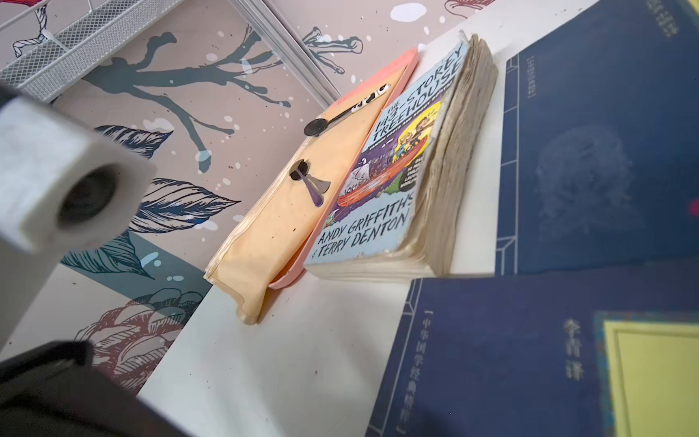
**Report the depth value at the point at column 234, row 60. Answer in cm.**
54.9 cm

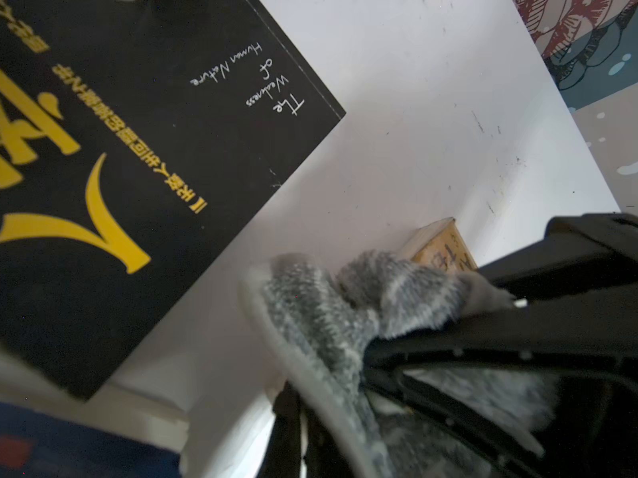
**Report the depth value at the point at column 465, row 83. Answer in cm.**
24.3 cm

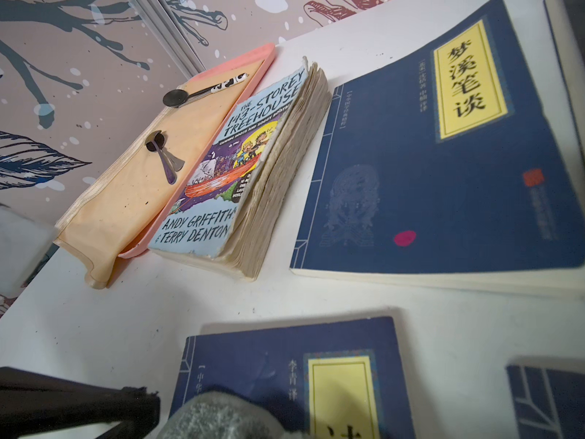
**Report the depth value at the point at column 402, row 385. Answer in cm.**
8.2 cm

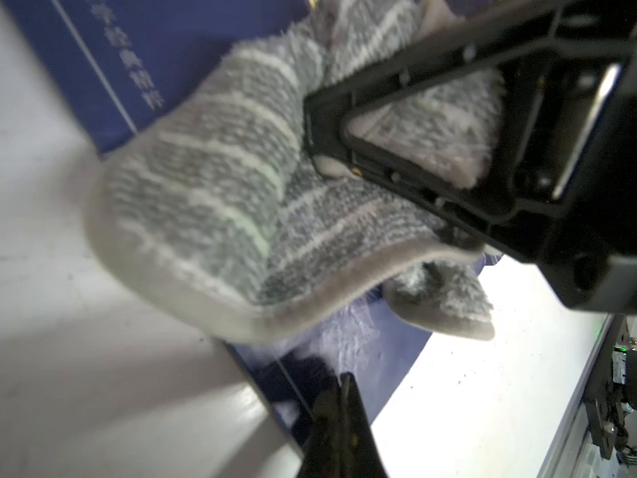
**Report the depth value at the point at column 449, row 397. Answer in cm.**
15.4 cm

